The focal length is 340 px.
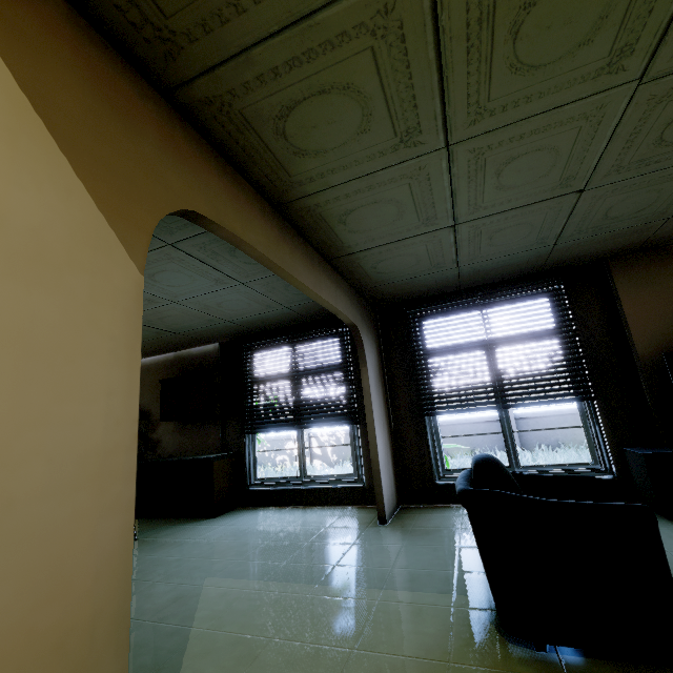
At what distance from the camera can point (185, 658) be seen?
188cm

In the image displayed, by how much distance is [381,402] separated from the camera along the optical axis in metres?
4.59

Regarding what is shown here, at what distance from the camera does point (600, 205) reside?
299 cm

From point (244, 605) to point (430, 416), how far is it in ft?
10.0

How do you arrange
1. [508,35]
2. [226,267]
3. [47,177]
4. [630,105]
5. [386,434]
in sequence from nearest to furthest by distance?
[47,177] → [508,35] → [630,105] → [226,267] → [386,434]

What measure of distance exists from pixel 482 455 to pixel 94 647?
1.99 meters

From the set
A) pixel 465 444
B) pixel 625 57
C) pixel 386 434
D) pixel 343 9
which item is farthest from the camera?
pixel 465 444

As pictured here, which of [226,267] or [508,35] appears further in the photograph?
[226,267]

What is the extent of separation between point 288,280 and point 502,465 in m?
2.00

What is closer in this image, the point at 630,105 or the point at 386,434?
the point at 630,105

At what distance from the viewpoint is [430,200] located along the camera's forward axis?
266 cm

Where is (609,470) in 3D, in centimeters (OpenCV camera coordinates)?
(310, 152, 382)

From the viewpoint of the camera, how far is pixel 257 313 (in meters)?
4.87

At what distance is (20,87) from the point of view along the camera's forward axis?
105 cm

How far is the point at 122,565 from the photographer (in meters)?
1.07

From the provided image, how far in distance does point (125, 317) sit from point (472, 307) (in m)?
4.32

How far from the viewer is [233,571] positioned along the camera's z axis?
298cm

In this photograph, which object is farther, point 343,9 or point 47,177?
point 343,9

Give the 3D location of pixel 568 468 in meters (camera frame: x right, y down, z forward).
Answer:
(2.75, 1.57, 3.99)

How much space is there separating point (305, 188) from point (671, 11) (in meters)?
1.97

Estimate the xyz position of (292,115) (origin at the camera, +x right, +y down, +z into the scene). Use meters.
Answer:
(-0.23, -1.19, 1.81)

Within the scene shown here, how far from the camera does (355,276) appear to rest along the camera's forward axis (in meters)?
3.93

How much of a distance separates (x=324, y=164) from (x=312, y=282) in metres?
1.07
